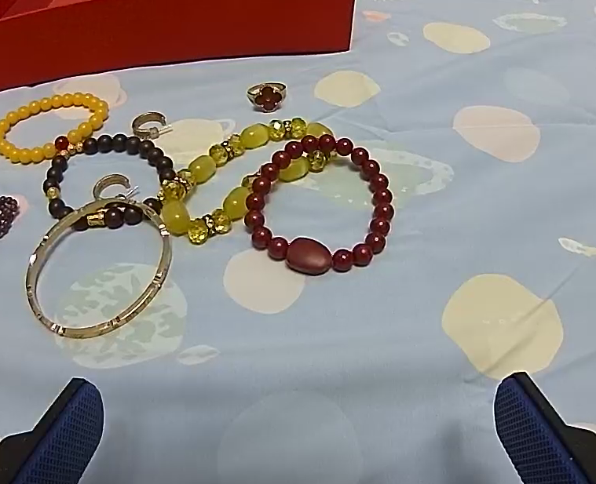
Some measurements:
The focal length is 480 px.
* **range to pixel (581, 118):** 24 centimetres
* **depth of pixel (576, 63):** 29 centimetres
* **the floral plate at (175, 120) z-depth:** Not in this picture
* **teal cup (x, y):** Not found
